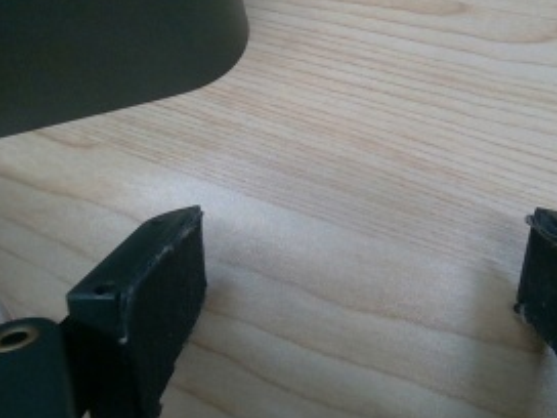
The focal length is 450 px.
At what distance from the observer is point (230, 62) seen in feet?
0.458

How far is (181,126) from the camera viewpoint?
13.2 centimetres

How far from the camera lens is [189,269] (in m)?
0.086

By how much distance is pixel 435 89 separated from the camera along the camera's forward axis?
13.1 centimetres

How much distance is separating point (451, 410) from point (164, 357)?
0.059 m

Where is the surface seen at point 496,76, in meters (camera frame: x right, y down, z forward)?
(0.067, -0.041, 0.132)

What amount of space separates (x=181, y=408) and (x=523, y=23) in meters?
0.153

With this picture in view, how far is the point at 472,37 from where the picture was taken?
0.461 feet

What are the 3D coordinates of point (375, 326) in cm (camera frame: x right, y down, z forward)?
(2.2, 2.7, 9.8)

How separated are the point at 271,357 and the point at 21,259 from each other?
6.7 centimetres

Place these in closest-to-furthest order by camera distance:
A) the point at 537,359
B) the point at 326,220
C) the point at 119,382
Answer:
the point at 119,382, the point at 537,359, the point at 326,220

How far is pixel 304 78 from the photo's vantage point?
0.449 feet

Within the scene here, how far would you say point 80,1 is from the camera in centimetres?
10.7

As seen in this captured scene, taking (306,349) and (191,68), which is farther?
(191,68)

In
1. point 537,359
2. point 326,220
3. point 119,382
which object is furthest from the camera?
point 326,220

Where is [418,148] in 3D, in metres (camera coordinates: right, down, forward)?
(0.039, -0.017, 0.121)

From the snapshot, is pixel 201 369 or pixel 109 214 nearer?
pixel 201 369

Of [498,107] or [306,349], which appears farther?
[498,107]

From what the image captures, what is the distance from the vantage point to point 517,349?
93 millimetres

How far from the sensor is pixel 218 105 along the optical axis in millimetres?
134

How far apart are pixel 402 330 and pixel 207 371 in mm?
44

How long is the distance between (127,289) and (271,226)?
5.4 centimetres

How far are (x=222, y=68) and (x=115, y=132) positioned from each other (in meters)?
0.036
